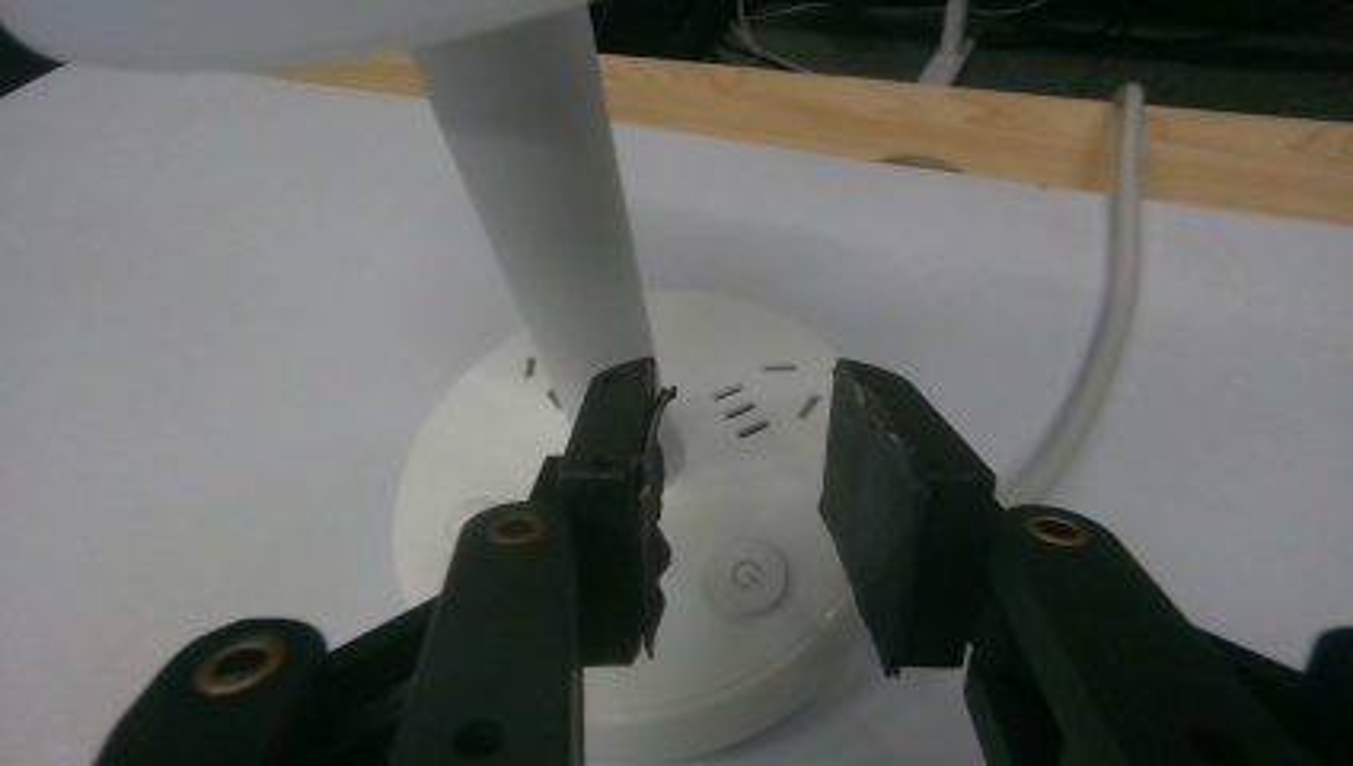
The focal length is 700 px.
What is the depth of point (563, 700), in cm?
5.1
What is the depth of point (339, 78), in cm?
40.0
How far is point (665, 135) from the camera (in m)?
0.31
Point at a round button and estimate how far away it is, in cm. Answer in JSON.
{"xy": [745, 569], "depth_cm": 13.9}
